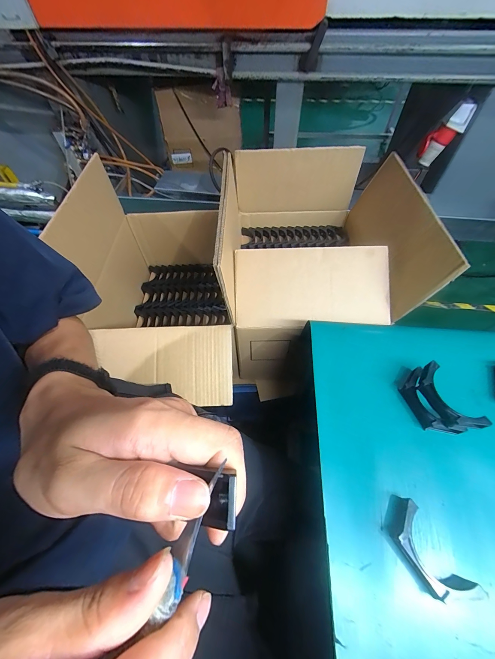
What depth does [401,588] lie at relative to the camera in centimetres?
27.3

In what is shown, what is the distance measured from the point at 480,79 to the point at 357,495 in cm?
146.2

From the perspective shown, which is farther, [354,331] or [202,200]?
[202,200]

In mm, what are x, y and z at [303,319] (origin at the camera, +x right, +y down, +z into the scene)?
(111, -21, 527)

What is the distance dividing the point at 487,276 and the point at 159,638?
2041mm

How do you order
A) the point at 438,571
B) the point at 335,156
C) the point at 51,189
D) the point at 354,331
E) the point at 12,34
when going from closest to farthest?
the point at 438,571 → the point at 354,331 → the point at 335,156 → the point at 12,34 → the point at 51,189

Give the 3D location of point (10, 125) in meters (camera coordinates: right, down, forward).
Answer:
(-1.033, -0.889, 1.153)

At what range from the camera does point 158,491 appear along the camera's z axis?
0.349 ft

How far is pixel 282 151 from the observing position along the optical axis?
61.6cm

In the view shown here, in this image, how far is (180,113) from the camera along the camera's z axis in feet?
3.814

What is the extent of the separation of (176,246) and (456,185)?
1.394m

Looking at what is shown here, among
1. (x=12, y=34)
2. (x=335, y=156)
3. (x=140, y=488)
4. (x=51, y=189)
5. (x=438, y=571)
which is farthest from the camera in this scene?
(x=51, y=189)

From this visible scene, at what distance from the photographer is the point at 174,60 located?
2.900 feet

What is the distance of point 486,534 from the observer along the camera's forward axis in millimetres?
294

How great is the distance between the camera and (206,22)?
81.5 centimetres

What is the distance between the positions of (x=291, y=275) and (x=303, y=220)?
31.5 centimetres

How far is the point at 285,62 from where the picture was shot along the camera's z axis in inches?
34.49

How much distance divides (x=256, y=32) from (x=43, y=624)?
1305 mm

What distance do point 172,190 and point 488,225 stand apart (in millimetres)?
1254

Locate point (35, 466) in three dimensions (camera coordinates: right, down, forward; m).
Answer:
(-0.097, 0.063, 0.121)

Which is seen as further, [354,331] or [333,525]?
[354,331]

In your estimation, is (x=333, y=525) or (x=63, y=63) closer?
(x=333, y=525)

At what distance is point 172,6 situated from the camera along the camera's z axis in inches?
30.70
